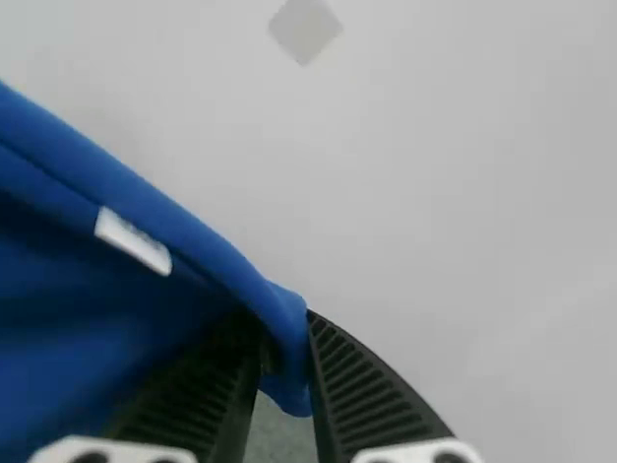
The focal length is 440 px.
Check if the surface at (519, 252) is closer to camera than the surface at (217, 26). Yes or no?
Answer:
No.
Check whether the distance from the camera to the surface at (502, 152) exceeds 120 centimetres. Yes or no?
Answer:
No.
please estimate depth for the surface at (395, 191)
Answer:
Roughly 57.9 centimetres.
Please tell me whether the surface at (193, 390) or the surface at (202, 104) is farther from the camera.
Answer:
The surface at (202, 104) is further.
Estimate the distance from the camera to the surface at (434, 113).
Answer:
Around 53.6 centimetres.
